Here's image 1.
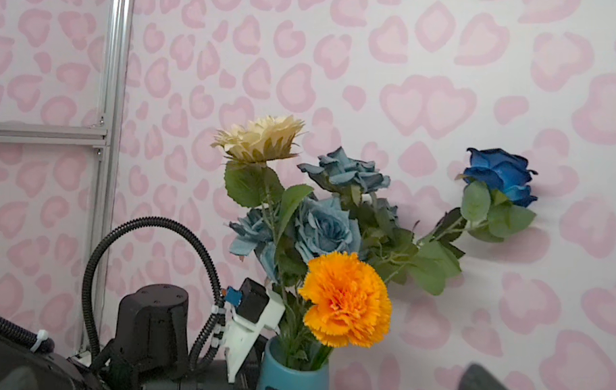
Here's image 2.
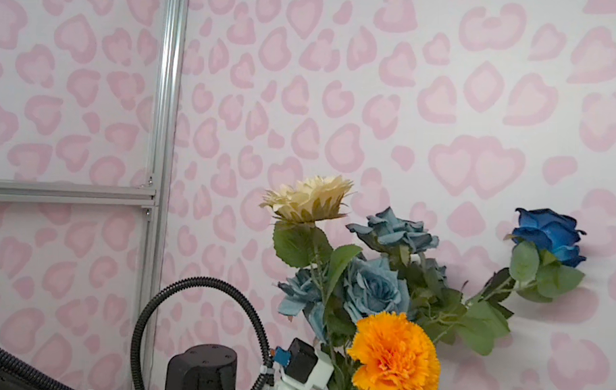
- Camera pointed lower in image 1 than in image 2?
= yes
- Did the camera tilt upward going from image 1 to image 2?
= yes
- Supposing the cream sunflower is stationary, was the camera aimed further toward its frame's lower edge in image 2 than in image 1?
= no
